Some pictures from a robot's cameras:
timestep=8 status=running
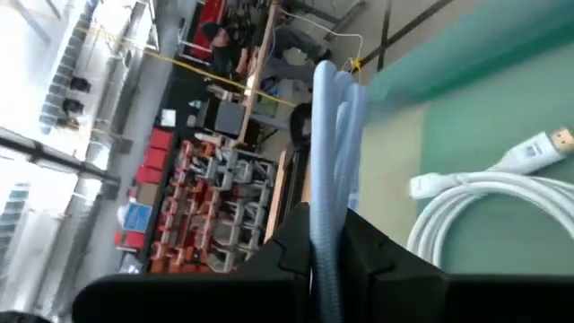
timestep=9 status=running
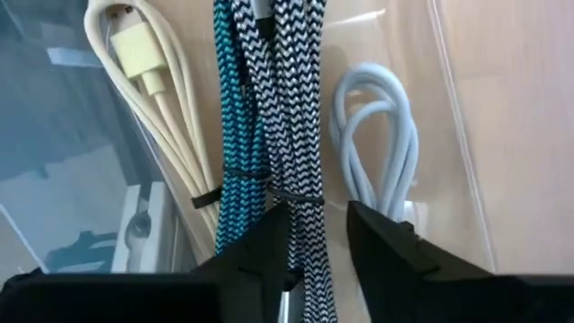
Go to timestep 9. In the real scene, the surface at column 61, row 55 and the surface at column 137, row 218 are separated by 0.2 feet, point to point.
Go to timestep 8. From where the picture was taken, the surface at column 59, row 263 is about 12.1 feet away.
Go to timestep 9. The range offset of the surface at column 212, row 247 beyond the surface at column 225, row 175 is 0.1 feet.
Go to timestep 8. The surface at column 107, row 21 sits 12.6 feet from the camera.
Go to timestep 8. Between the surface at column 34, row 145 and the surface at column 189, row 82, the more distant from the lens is the surface at column 189, row 82.
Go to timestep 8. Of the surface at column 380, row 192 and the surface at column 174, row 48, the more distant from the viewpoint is the surface at column 174, row 48.
